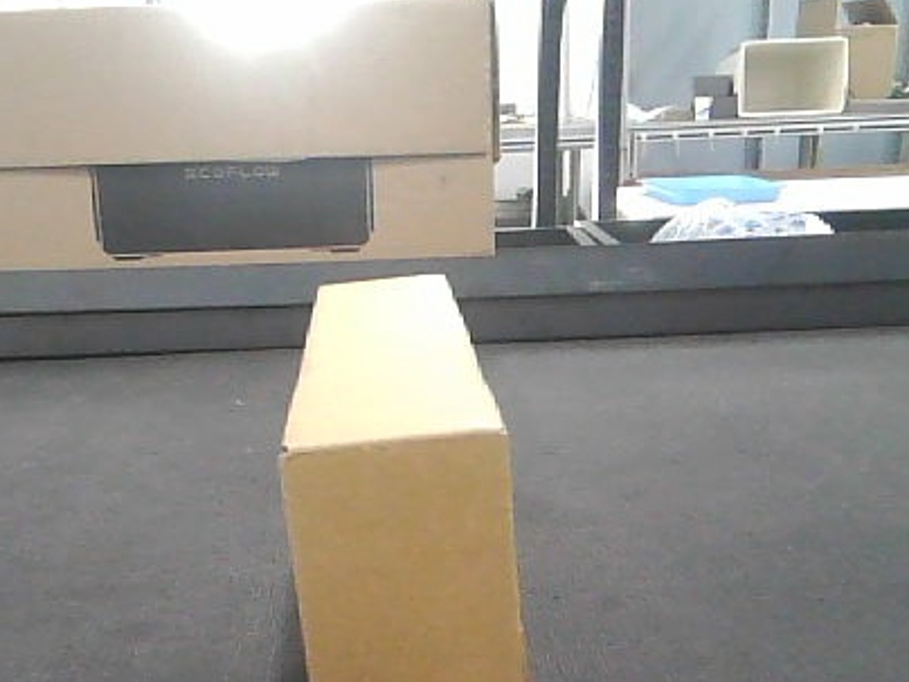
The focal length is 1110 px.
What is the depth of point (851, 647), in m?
0.452
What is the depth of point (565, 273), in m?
0.979
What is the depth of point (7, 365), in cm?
101.3
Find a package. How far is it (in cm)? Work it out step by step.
Pixel: (399, 514)
Edges: (290, 528), (514, 506)
Size in the image = √((514 − 290)² + (528 − 506)²) = 225 px
Physical size ≈ 5.3 cm
Distance = focal length × physical size / size in the image = 1110 × 5.3 / 225 = 26.1 cm
